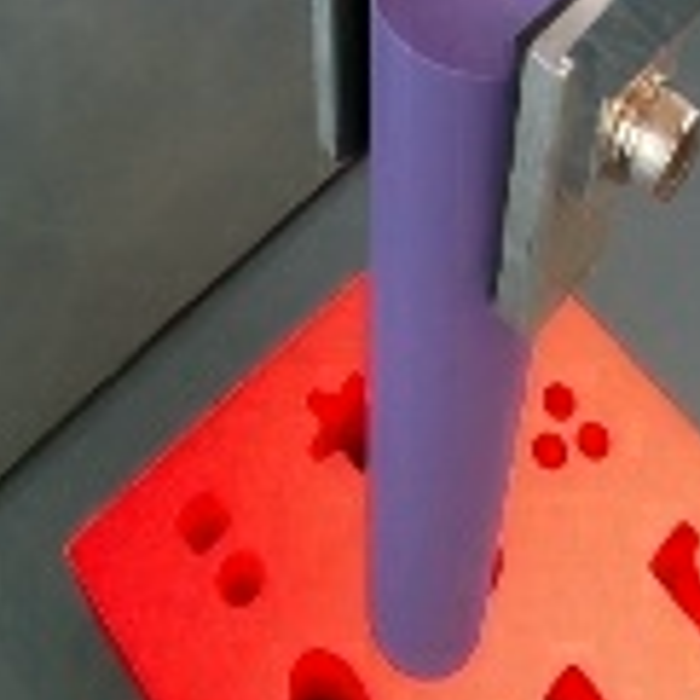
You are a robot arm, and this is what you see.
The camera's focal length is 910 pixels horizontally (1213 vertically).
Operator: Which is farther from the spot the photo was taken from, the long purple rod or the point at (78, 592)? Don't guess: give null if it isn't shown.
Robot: The point at (78, 592)
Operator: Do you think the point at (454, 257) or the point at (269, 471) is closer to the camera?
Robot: The point at (454, 257)
